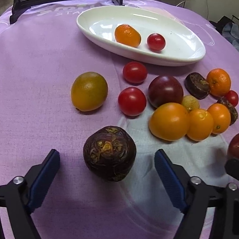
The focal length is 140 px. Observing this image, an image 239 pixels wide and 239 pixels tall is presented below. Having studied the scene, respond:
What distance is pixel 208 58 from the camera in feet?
0.865

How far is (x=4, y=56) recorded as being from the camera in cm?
17.7

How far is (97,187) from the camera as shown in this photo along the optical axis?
113 millimetres

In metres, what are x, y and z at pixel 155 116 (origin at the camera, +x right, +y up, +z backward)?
(0.034, 0.003, -0.131)

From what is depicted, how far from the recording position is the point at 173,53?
0.231 meters

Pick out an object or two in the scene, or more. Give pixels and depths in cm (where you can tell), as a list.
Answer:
- small tangerine (128, 35): 18.7 cm
- dark brown water chestnut (110, 153)
- cherry tomato (156, 41): 20.3 cm
- greenish orange (89, 91): 12.9 cm
- white oval dish (179, 60): 16.7 cm

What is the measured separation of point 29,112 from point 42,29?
221mm

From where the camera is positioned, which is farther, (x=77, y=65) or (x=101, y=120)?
(x=77, y=65)

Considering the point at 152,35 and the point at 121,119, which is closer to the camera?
the point at 121,119

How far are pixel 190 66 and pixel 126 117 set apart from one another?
0.172 metres

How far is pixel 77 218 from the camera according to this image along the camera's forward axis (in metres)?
0.095

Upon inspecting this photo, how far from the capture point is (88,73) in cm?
13.6

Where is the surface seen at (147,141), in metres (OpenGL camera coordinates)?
(0.028, -0.022, -0.143)

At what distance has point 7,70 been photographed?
0.535 ft

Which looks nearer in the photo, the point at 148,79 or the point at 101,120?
the point at 101,120

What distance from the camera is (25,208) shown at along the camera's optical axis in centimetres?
4.8

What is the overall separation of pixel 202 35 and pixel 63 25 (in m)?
0.388

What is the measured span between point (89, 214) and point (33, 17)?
45.5 centimetres
